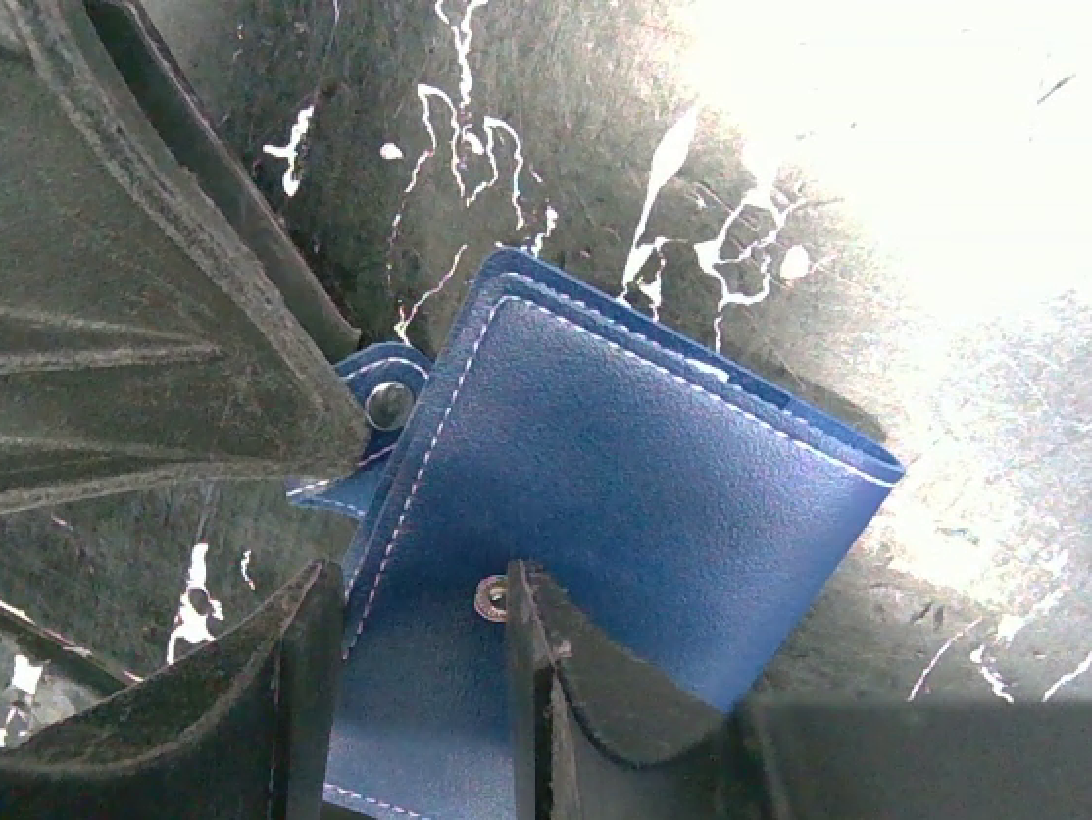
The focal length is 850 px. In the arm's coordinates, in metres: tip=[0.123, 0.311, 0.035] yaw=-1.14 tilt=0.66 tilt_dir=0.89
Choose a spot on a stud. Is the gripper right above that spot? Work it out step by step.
Stud: at (491, 595)
Where the gripper would land: (426, 575)
Offset right in the picture ≈ 0.011 m
Offset up in the picture ≈ -0.004 m
Picture right, in the arm's axes = (cos(yaw), sin(yaw)) = (cos(-1.14), sin(-1.14)) = (0.418, -0.909)
Picture up, in the arm's axes = (-sin(yaw), cos(yaw)) = (0.909, 0.418)
Move = offset right × picture right + offset up × picture up = 0.011 × (0.418, -0.909) + (-0.004) × (0.909, 0.418) = (0.001, -0.012) m
Target = tip + move = (0.123, 0.311) + (0.001, -0.012) = (0.124, 0.299) m
Distance to move = √(0.001² + (-0.012)²) = 0.012 m
Lined up (within 0.02 m)? 0.012 < 0.02, so yes
